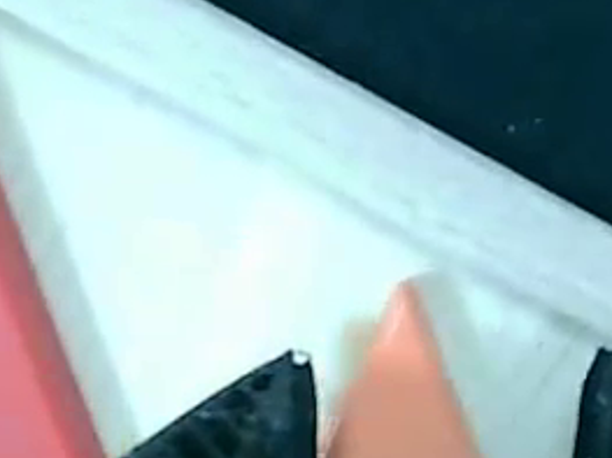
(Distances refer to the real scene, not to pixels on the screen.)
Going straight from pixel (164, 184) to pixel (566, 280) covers two inches.
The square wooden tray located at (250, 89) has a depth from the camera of five inches.
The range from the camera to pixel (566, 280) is five inches.
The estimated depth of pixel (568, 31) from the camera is five inches.
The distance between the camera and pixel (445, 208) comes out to five inches.
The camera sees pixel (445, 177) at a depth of five inches.
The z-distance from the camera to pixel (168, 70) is five inches.
